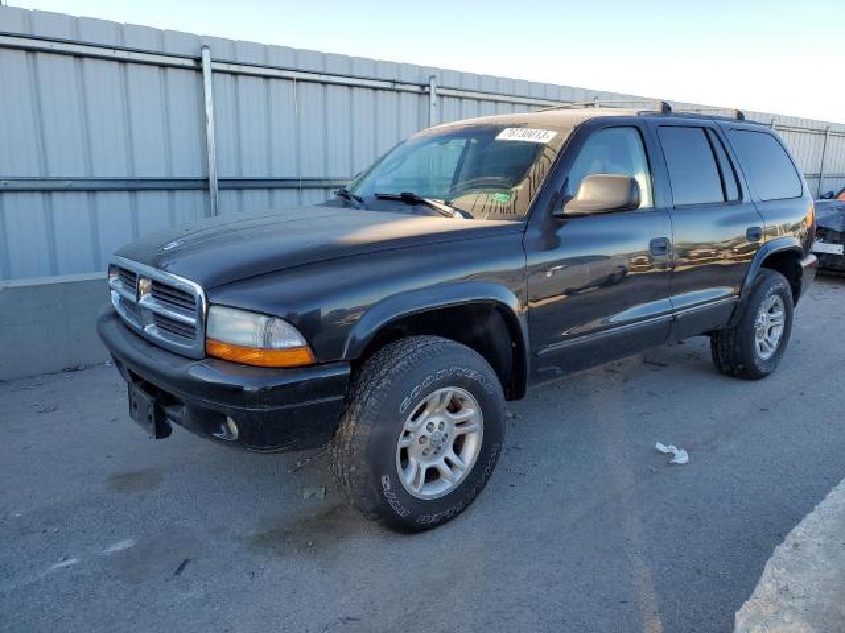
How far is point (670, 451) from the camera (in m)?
3.990
